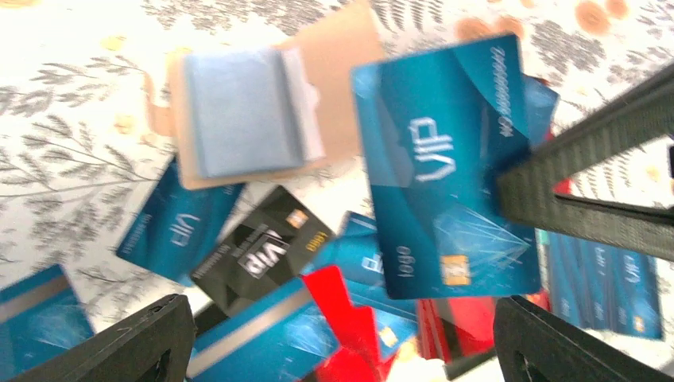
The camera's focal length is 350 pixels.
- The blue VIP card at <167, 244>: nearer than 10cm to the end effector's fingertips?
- No.
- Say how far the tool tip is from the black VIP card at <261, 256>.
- Around 14.5cm.
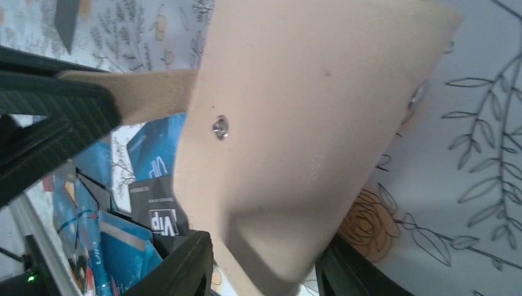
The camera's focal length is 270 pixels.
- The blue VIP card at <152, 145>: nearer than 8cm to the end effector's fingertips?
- No.
